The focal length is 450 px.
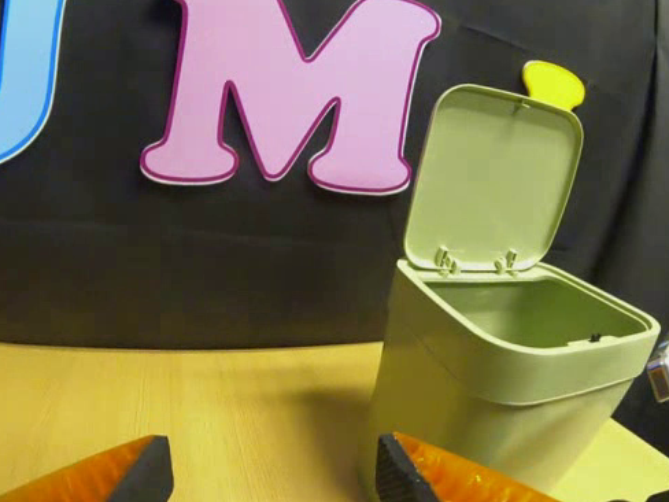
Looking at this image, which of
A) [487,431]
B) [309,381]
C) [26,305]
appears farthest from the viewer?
[309,381]

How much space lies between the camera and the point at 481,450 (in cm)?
28.4

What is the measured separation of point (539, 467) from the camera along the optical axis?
1.033ft

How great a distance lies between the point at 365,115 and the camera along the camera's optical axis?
1.733 ft

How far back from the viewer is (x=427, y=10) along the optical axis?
0.49m

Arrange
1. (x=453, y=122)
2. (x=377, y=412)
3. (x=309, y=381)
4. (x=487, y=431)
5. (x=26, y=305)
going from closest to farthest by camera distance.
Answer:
(x=487, y=431)
(x=453, y=122)
(x=377, y=412)
(x=26, y=305)
(x=309, y=381)

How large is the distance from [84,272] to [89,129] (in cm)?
21.2

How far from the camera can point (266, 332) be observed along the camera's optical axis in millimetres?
639

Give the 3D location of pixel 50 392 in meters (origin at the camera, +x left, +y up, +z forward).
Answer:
(0.369, -0.219, 0.464)

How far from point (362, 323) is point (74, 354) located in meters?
0.45

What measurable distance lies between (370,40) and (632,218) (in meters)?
0.72

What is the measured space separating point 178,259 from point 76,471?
46.2 cm

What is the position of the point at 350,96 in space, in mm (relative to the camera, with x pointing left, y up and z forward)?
(-24, 215, 511)

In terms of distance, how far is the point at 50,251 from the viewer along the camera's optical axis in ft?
1.55

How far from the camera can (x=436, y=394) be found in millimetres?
318

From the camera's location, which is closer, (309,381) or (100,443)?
(100,443)

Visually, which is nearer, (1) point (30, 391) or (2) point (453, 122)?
(2) point (453, 122)

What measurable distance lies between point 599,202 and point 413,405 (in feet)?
2.20

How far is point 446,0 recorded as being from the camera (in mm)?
492

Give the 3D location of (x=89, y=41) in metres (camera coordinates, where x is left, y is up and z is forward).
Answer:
(0.260, 0.265, 0.376)

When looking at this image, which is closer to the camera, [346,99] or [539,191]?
[539,191]

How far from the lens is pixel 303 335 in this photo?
0.66 metres

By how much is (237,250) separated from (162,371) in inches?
9.19
